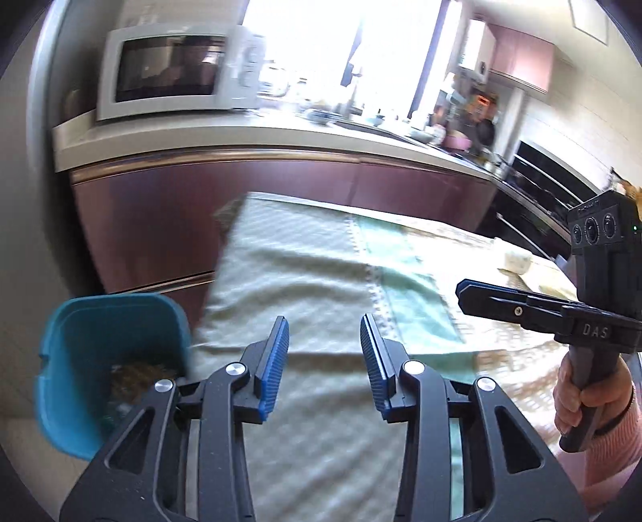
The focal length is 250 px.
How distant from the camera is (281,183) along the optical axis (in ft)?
1.779

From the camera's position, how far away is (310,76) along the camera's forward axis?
0.888 metres

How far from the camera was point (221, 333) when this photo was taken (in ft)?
0.522

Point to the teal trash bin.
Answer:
(108, 361)

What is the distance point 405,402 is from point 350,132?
0.685m

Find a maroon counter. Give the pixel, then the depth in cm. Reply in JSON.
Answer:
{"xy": [281, 176], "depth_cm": 53.2}

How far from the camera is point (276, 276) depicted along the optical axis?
0.217m

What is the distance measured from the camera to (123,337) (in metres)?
0.205

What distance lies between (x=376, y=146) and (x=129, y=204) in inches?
24.71

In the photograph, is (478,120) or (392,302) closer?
(392,302)

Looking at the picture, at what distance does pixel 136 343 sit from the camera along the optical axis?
0.712 feet

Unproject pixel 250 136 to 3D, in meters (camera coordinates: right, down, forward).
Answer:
(-0.147, -0.244, 0.432)

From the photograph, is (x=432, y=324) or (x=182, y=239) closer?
(x=432, y=324)

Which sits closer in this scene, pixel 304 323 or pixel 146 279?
pixel 304 323

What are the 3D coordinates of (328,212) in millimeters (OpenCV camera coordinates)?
(5, -67, 349)

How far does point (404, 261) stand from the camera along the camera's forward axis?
29.9cm

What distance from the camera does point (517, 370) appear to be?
18.9cm

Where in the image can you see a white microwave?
[172, 72]

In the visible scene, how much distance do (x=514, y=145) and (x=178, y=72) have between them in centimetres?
234.3

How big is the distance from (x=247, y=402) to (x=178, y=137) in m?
0.454
